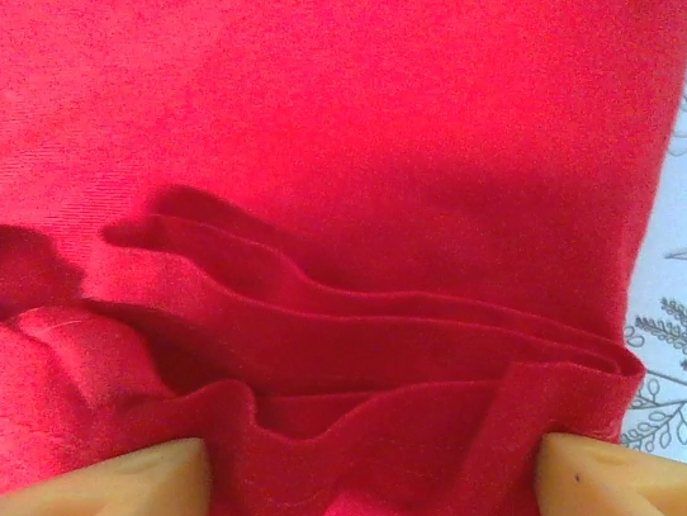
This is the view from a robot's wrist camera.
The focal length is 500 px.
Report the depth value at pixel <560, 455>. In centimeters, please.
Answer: ~8.1 cm.
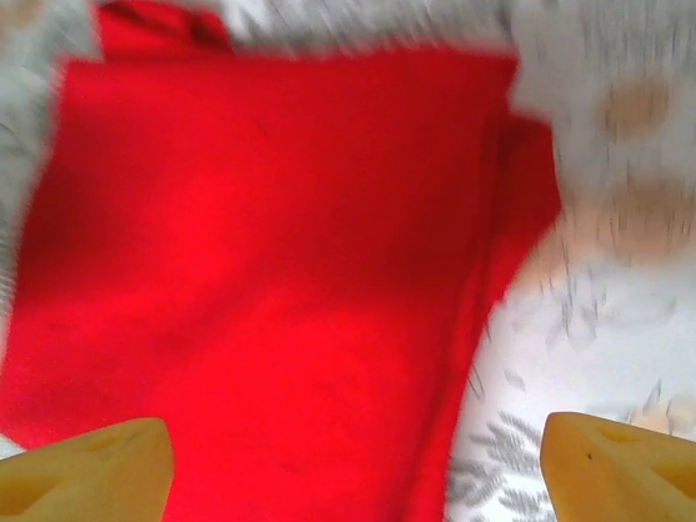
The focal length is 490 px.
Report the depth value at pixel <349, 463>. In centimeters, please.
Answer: ~17.3 cm.
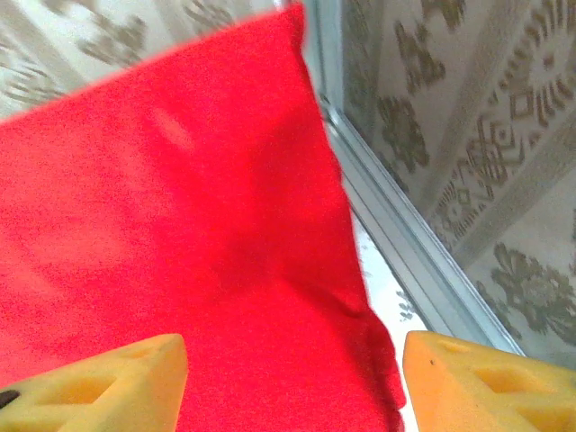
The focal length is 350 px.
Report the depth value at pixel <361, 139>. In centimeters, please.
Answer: ~34.1 cm.
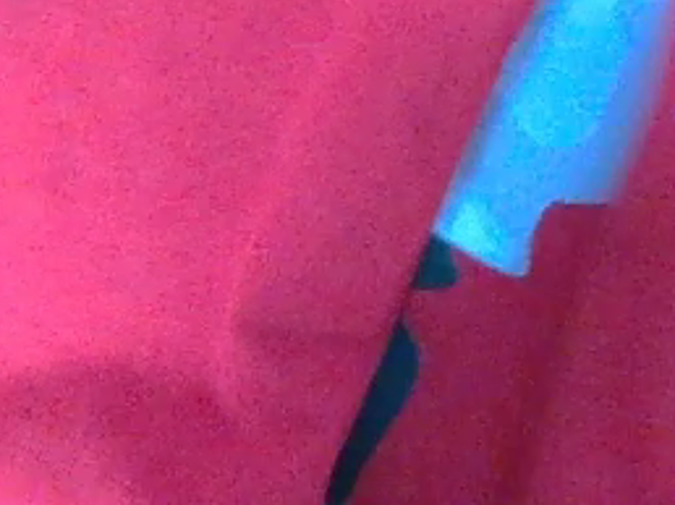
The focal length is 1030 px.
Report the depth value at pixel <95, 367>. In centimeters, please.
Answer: ~9.8 cm.
